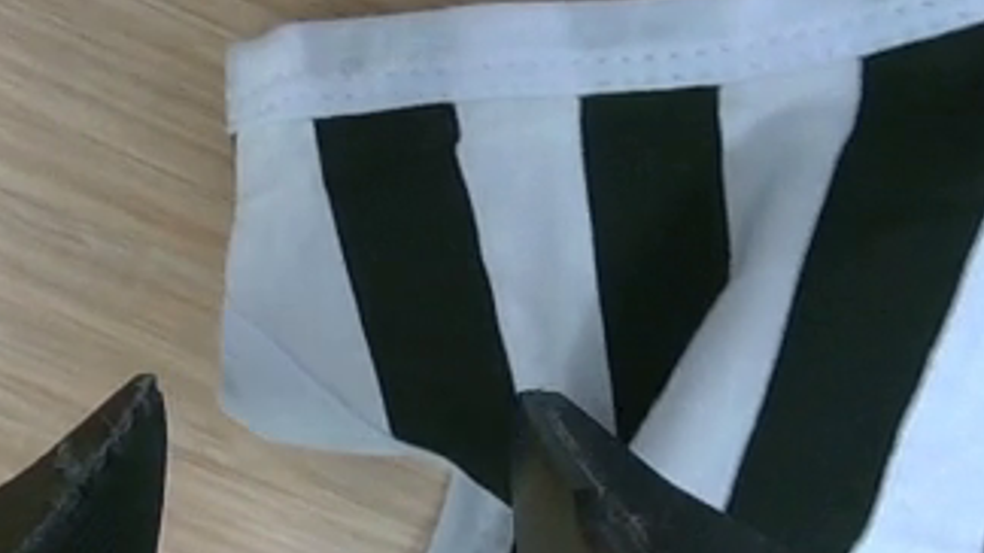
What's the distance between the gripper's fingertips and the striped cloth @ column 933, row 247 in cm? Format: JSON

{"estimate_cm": 8.4}

